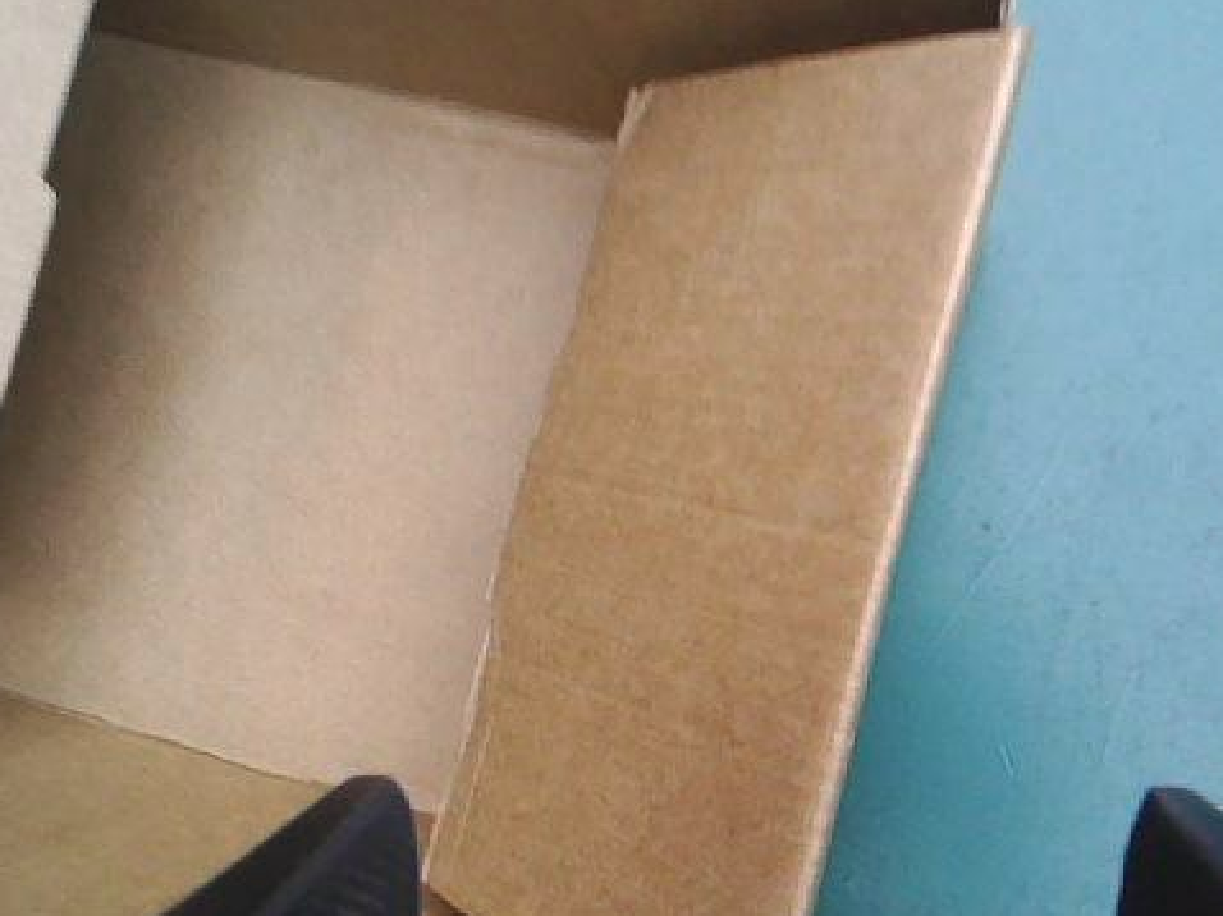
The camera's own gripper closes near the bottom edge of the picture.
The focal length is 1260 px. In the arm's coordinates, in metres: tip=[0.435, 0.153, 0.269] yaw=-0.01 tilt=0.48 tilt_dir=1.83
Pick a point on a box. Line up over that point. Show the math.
Box: pixel (487, 341)
Going straight down, the gripper lands at: (819, 807)
Gap right in the picture ≈ -0.098 m
Gap up in the picture ≈ 0.103 m
Picture right, in the arm's axes = (cos(yaw), sin(yaw)) = (cos(-0.01), sin(-0.01)) = (1.000, -0.010)
Picture up, in the arm's axes = (-sin(yaw), cos(yaw)) = (0.010, 1.000)
Move = gap right · picture right + gap up · picture up = -0.098 · (1.000, -0.010) + 0.103 · (0.010, 1.000) = (-0.097, 0.104) m
New position = tip + move = (0.435, 0.153) + (-0.097, 0.104) = (0.338, 0.257) m
Length of the move = √((-0.097)² + 0.104²) = 0.142 m
Lined up before the move (within 0.02 m)? 0.142 ≥ 0.02, so no
